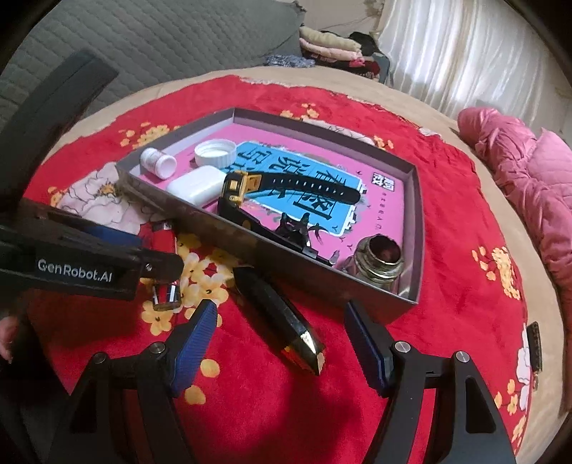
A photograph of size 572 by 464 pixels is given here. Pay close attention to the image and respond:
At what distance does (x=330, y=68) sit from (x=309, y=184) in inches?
65.64

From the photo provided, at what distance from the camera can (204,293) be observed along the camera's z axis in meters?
0.149

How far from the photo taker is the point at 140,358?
0.062m

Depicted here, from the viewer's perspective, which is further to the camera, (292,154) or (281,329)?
(292,154)

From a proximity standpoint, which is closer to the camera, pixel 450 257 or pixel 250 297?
pixel 250 297

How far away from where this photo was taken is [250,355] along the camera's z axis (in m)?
0.127

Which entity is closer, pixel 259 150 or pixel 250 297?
pixel 250 297

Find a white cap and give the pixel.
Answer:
(215, 152)

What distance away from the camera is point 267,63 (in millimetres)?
1027

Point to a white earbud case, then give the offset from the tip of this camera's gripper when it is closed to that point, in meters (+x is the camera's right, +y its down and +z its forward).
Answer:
[195,186], offset (-0.077, -0.088, 0.049)

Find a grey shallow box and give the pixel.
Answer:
(200, 218)

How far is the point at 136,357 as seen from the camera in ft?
0.214

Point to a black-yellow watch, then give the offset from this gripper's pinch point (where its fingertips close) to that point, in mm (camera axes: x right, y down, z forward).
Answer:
(286, 186), offset (4, -93, 77)

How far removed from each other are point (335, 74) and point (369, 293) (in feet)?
4.674

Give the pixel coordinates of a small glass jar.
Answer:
(381, 262)

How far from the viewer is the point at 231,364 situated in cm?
12.0

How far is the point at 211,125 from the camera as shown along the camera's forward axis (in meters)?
0.292

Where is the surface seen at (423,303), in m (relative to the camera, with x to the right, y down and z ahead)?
(0.120, 0.050, 0.155)

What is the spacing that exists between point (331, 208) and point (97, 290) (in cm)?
19.7

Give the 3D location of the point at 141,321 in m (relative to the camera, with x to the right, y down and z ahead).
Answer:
(-0.100, 0.054, 0.127)

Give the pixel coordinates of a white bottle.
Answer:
(157, 162)

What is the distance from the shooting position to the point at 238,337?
133mm

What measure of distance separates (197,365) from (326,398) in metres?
0.083
